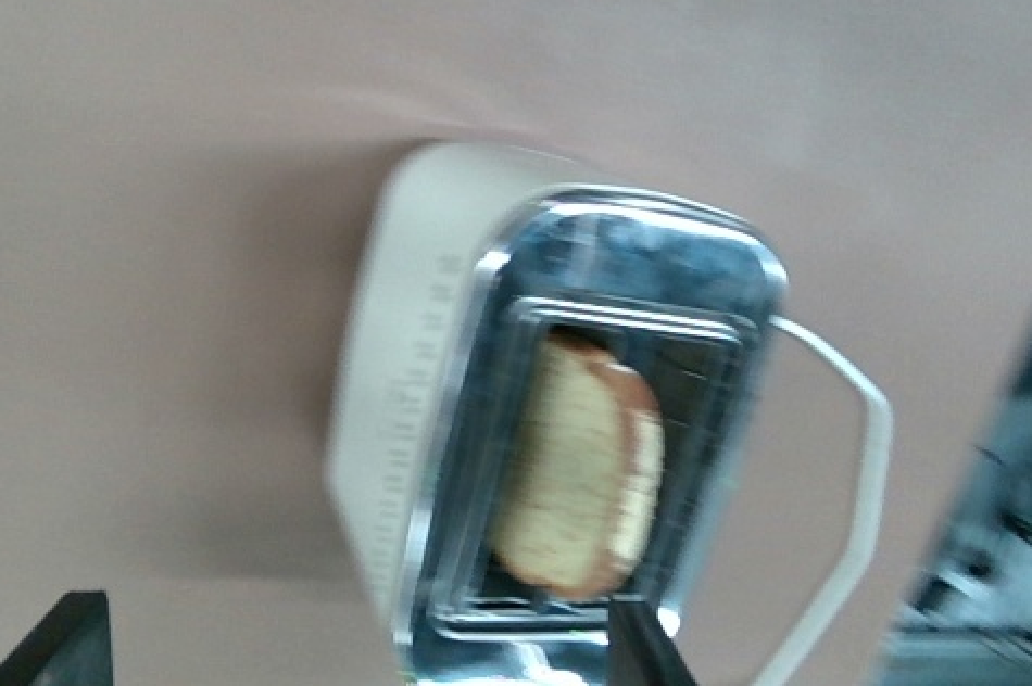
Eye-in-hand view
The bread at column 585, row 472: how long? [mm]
~111 mm.

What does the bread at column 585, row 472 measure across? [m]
~0.063 m.

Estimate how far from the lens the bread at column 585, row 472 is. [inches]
~13.7 in.

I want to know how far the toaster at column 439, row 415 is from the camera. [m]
~0.353 m.

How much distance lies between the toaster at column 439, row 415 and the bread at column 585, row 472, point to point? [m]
~0.065 m.

